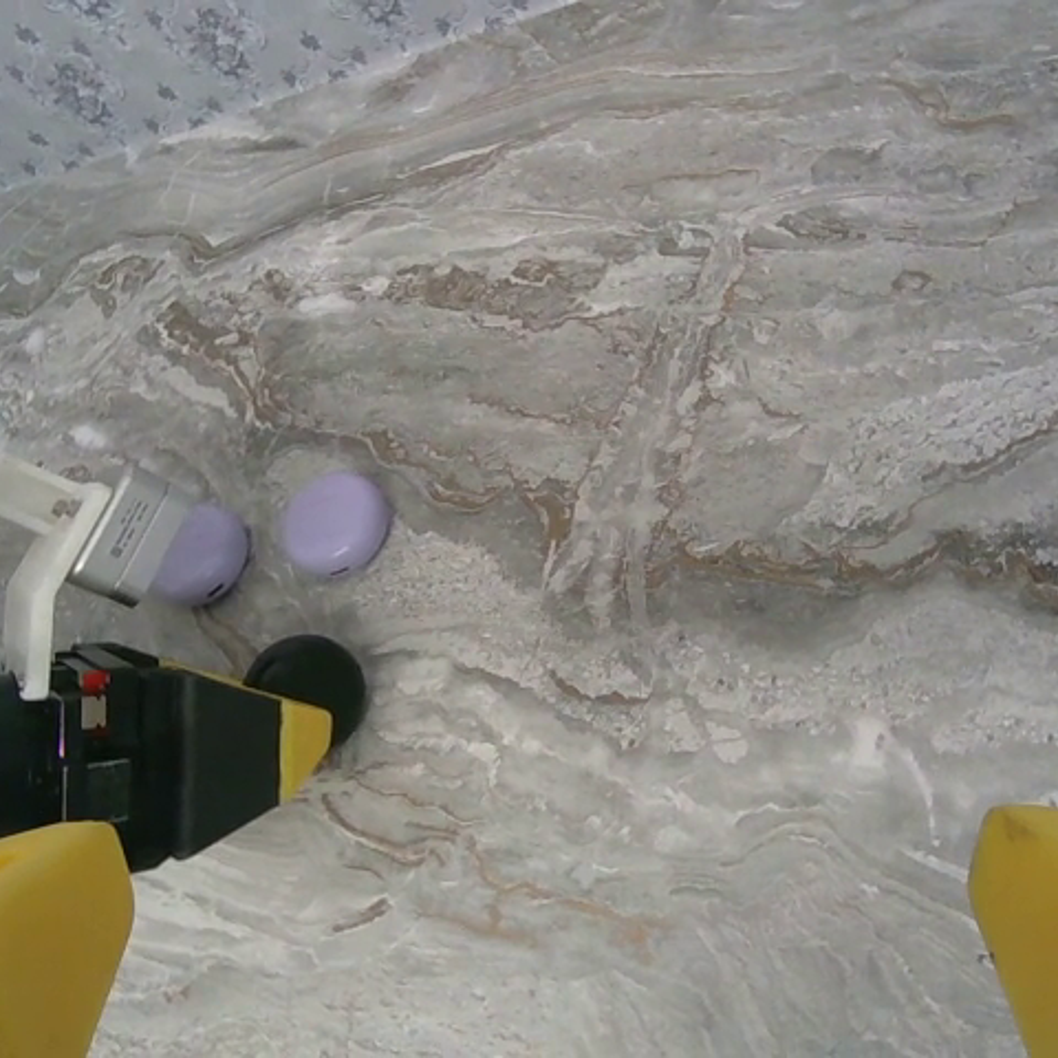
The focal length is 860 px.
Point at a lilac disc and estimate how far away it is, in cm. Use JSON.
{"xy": [340, 516], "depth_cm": 37.8}
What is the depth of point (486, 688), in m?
0.341
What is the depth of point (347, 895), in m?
0.322
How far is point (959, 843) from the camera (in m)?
0.266
